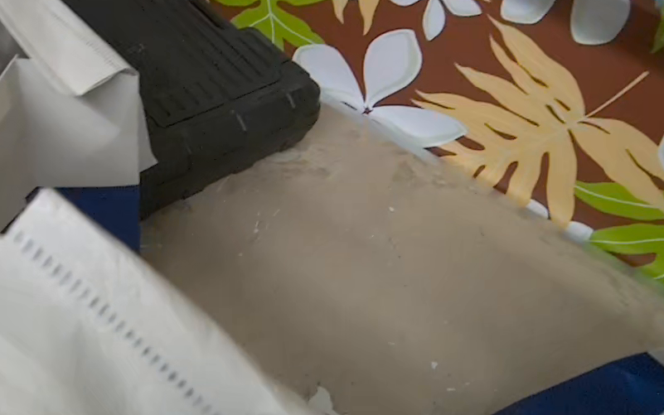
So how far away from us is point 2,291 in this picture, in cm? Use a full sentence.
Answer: Point 2,291 sits 8.5 centimetres from the camera.
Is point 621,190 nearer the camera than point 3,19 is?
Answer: No.
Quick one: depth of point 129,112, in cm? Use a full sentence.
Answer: Point 129,112 has a depth from the camera of 23.8 centimetres.
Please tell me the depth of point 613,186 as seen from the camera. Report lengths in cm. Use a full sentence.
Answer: The image puts point 613,186 at a depth of 67.9 centimetres.
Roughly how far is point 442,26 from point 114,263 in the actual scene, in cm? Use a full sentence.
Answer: Going straight from point 442,26 to point 114,263 covers 61.2 centimetres.
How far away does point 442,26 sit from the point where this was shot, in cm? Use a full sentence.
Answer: From the viewpoint of this photo, point 442,26 is 65.3 centimetres away.
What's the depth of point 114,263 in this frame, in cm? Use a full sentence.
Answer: Judging by eye, point 114,263 is 9.2 centimetres from the camera.
